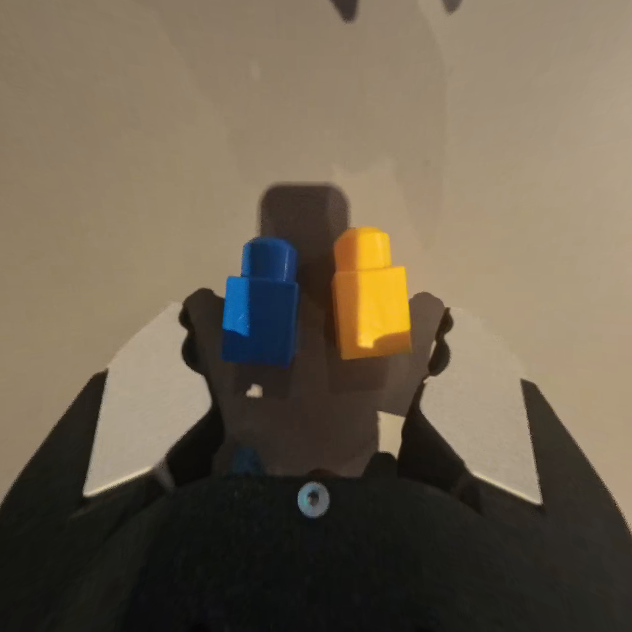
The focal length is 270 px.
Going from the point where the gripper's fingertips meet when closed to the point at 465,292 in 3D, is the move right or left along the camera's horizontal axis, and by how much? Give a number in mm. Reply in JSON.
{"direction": "right", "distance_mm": 83}

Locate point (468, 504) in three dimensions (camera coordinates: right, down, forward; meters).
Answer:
(0.033, 0.041, 0.058)

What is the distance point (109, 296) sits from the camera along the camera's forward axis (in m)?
0.146

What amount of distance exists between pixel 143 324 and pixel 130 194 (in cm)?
7.1

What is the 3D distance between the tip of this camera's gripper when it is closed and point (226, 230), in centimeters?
6.1

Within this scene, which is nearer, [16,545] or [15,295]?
[16,545]

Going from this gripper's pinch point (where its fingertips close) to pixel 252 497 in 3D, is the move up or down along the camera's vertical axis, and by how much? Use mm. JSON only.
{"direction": "down", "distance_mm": 43}

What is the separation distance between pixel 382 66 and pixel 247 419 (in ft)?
0.670

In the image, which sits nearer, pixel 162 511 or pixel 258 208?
pixel 162 511

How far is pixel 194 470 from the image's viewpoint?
6.7cm

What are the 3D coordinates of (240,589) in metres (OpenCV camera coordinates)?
(-0.011, 0.040, 0.039)

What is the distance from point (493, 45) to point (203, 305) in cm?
20.6

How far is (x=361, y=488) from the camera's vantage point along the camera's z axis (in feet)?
0.167

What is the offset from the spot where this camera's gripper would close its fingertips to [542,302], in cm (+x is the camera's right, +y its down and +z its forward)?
(12.5, 0.2, 0.3)

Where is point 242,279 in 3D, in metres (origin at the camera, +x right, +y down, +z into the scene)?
(-0.031, -0.016, 0.114)

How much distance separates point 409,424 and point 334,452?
92 mm

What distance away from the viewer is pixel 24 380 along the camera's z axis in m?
0.148

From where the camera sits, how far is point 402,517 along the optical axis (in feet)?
0.154

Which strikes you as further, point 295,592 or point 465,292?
point 465,292

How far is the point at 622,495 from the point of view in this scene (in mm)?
152

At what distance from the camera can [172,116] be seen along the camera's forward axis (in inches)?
5.55

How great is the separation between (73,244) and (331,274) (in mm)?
141

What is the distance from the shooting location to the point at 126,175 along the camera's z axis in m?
0.142

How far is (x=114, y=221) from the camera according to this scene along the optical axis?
14.4 cm

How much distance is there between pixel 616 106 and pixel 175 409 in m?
0.249
